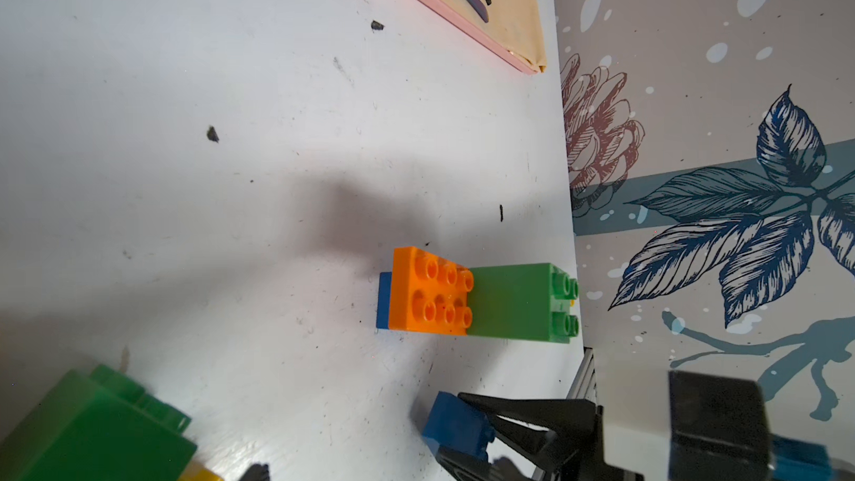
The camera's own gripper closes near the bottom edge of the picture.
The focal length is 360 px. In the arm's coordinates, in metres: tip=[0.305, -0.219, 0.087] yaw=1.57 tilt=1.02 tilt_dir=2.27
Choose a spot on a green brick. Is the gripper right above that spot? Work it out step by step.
Green brick: at (521, 297)
Spot straight below the gripper: (233, 423)
Error right in the picture ≈ 0.083 m
Error up in the picture ≈ 0.047 m
Picture right, in the arm's axes = (cos(yaw), sin(yaw)) = (cos(1.57), sin(1.57)) = (0.001, 1.000)
Picture up, in the arm's axes = (-sin(yaw), cos(yaw)) = (-1.000, 0.001)
Move = error right × picture right + error up × picture up = 0.083 × (0.001, 1.000) + 0.047 × (-1.000, 0.001) = (-0.047, 0.083) m
New position = tip + move = (0.305, -0.219) + (-0.047, 0.083) = (0.258, -0.136) m
Distance to move = √((-0.047)² + 0.083²) = 0.095 m
Lined up (within 0.02 m)? 0.095 ≥ 0.02, so no
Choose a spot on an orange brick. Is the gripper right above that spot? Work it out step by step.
Orange brick: at (433, 284)
Spot straight below the gripper: (233, 423)
Error right in the picture ≈ 0.054 m
Error up in the picture ≈ 0.052 m
Picture right, in the arm's axes = (cos(yaw), sin(yaw)) = (cos(1.57), sin(1.57)) = (0.001, 1.000)
Picture up, in the arm's axes = (-sin(yaw), cos(yaw)) = (-1.000, 0.001)
Move = error right × picture right + error up × picture up = 0.054 × (0.001, 1.000) + 0.052 × (-1.000, 0.001) = (-0.052, 0.054) m
New position = tip + move = (0.305, -0.219) + (-0.052, 0.054) = (0.253, -0.165) m
Distance to move = √((-0.052)² + 0.054²) = 0.075 m
Lined up (within 0.02 m)? 0.075 ≥ 0.02, so no
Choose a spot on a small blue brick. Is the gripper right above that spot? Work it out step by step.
Small blue brick: at (458, 427)
Spot straight below the gripper: (233, 423)
Error right in the picture ≈ 0.141 m
Error up in the picture ≈ -0.027 m
Picture right, in the arm's axes = (cos(yaw), sin(yaw)) = (cos(1.57), sin(1.57)) = (0.001, 1.000)
Picture up, in the arm's axes = (-sin(yaw), cos(yaw)) = (-1.000, 0.001)
Move = error right × picture right + error up × picture up = 0.141 × (0.001, 1.000) + (-0.027) × (-1.000, 0.001) = (0.027, 0.141) m
New position = tip + move = (0.305, -0.219) + (0.027, 0.141) = (0.332, -0.078) m
Distance to move = √(0.027² + 0.141²) = 0.144 m
Lined up (within 0.02 m)? 0.144 ≥ 0.02, so no
